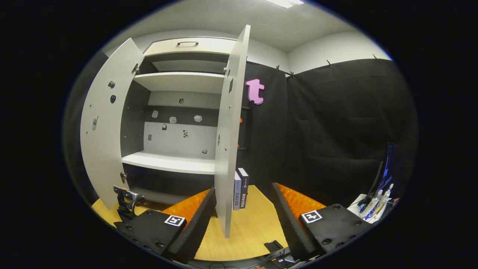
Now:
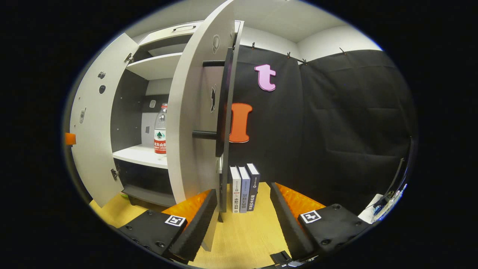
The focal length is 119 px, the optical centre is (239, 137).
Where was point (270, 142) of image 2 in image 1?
[257, 149]
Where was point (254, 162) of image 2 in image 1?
[244, 166]
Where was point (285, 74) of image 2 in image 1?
[273, 87]
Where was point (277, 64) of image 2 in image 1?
[266, 78]
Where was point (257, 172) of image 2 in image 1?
[246, 174]
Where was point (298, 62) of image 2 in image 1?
[286, 75]
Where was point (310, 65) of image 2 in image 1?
[297, 77]
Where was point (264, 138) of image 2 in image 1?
[252, 145]
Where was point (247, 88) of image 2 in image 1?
hidden
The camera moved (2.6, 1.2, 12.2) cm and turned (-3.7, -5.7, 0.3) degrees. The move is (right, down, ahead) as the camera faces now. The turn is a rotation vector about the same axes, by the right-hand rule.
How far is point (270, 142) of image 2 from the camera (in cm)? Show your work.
In image 1: (257, 149)
Lens distortion: small
With the camera's turn undone = (257, 149) rotated by (3.7, 5.7, -0.3) degrees = (269, 141)
Shift in x = 269 - 270 = -1 px, too small to triangulate
Depth ≈ 94.0 cm
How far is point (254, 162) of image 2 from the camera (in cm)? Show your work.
In image 1: (244, 166)
Lens distortion: too large to triangulate
Depth ≈ 92.6 cm
